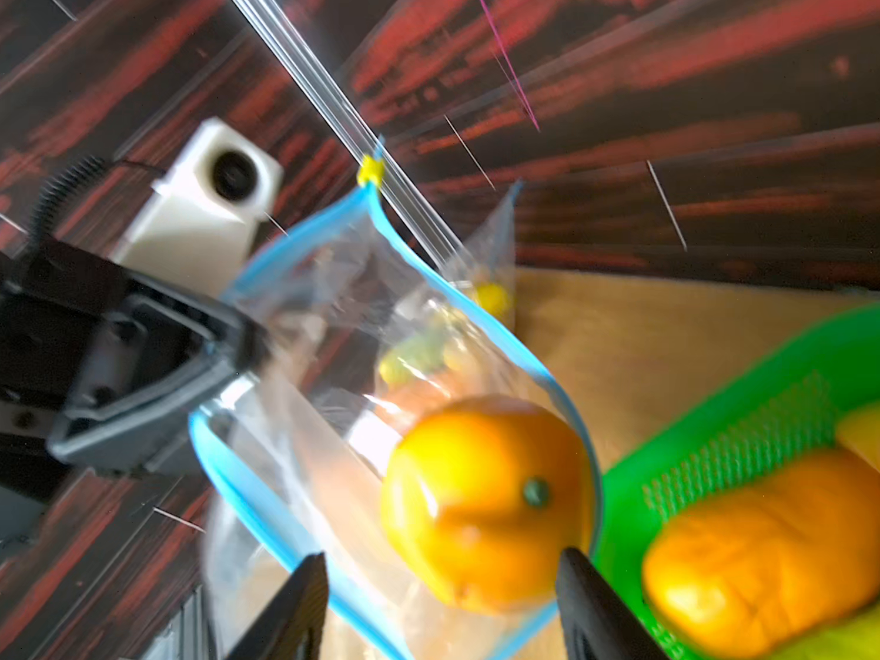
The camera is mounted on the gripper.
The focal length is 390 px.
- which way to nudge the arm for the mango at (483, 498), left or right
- right
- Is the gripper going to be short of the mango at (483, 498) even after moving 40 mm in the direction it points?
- no
